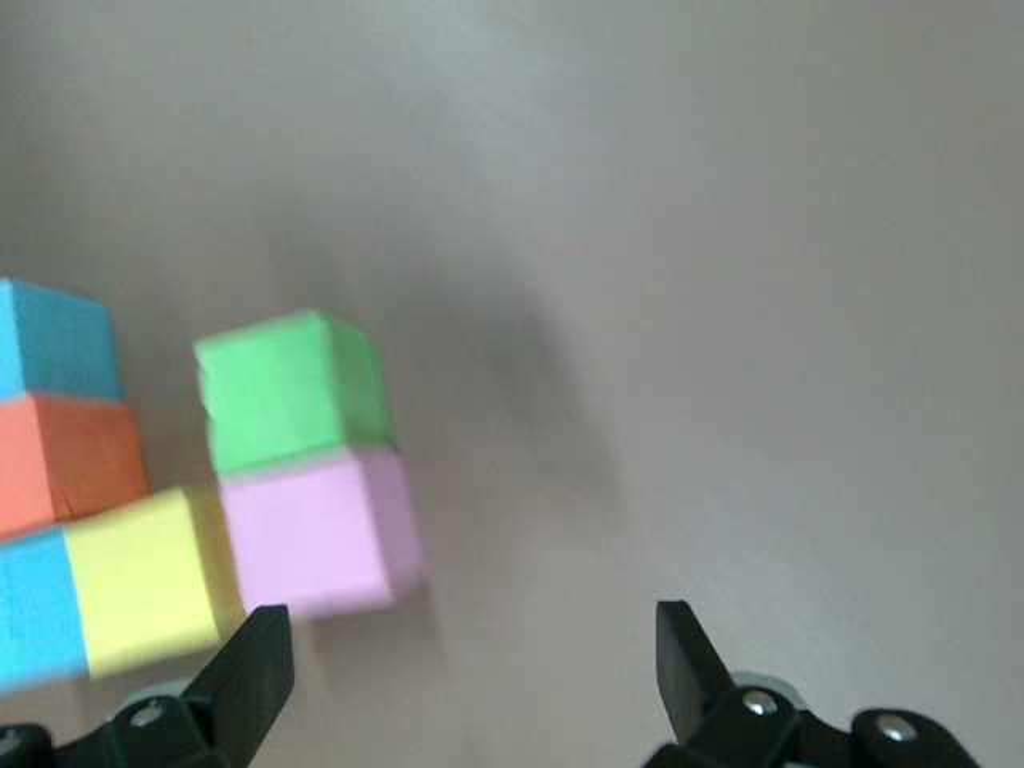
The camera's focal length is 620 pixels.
What horizontal direction, left or right, takes the yellow block near (151, 560) to the purple block near (325, 536) in this picture?
[A] left
[B] right
B
Toward which side of the frame must the orange block near (72, 464) be moved to get to the purple block near (325, 536)? Choose left or right.
[A] right
[B] left
A
For the light blue block near (55, 335), the stationary target, which direction must the green block near (293, 384) be moved horizontally in the image?
[A] right
[B] left
B
Is the yellow block near (151, 560) less than 10 cm in width?
[A] No
[B] Yes
B
On screen, must the purple block near (325, 536) move down or up to reach the light blue block near (55, 335)?
[A] up
[B] down
A
Picture-wise, does getting the purple block near (325, 536) to the green block near (293, 384) require moving it down or up?
[A] down
[B] up
B
